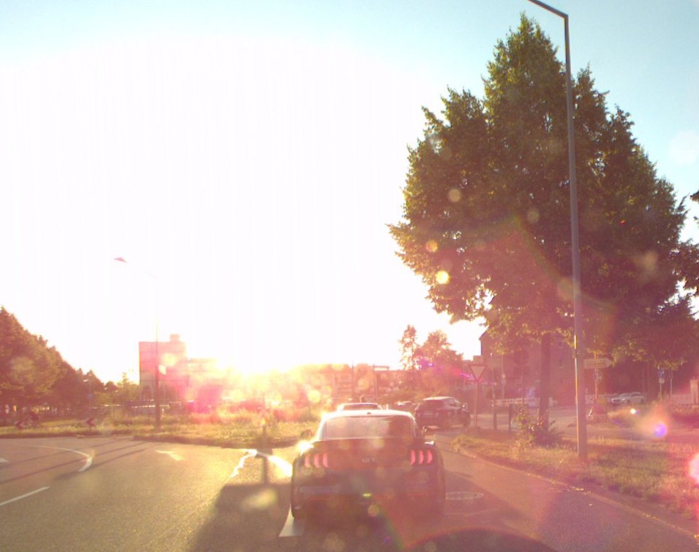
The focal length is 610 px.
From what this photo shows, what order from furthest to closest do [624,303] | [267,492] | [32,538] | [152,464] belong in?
[152,464] > [624,303] > [267,492] > [32,538]

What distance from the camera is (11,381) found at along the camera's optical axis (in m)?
61.3

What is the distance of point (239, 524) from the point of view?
759 cm

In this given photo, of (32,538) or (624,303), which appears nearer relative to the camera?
(32,538)

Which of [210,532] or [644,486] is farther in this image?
[644,486]

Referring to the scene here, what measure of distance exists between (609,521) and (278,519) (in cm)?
412

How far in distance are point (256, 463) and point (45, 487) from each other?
4.63 metres

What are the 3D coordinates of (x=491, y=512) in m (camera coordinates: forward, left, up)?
(7.28, -1.80, -2.97)

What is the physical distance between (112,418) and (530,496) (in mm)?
50900

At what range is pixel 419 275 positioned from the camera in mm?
16707

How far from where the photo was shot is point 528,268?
45.8ft

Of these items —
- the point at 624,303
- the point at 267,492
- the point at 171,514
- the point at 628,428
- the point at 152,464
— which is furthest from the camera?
the point at 628,428

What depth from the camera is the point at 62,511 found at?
9.25 m

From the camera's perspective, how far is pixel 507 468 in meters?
11.9

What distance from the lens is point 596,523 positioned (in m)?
6.25

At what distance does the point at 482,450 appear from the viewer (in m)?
15.1

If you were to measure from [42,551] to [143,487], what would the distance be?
505 centimetres

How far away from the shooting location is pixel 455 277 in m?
16.4

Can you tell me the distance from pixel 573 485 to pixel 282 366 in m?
18.5

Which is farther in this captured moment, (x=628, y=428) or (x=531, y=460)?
(x=628, y=428)

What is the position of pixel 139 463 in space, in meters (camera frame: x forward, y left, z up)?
(16.99, 5.22, -4.86)

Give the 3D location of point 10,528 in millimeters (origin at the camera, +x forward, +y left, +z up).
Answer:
(8325, 4025, -3132)

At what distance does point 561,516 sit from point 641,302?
8482mm
